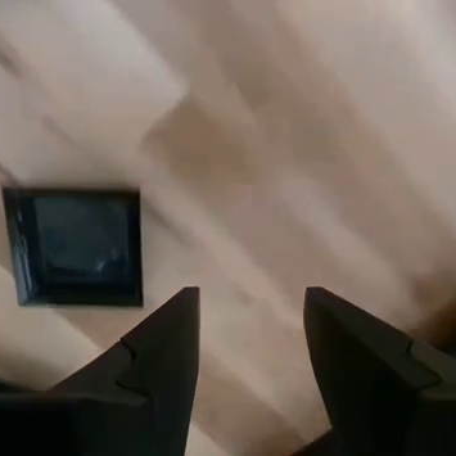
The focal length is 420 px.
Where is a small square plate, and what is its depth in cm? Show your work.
Position in the image: (77, 247)
Edges: (10, 246), (140, 246)
Size in the image = 140 − 10 = 130 px
Actual size ≈ 6.7 cm
Depth = focal length × actual size ÷ size in the image = 420 × 6.7 ÷ 130 = 21.6 cm
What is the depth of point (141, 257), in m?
0.218
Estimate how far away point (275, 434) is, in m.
0.267
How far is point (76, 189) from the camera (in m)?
0.204
